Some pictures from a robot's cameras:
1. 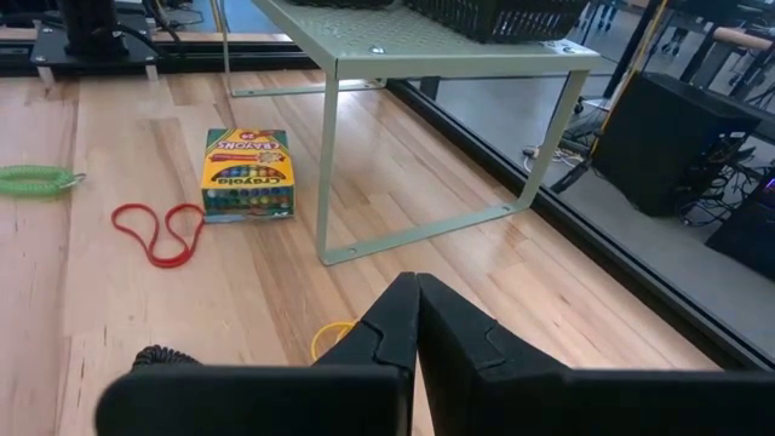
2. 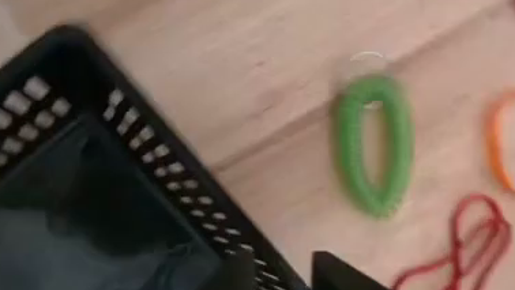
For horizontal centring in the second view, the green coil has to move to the left.
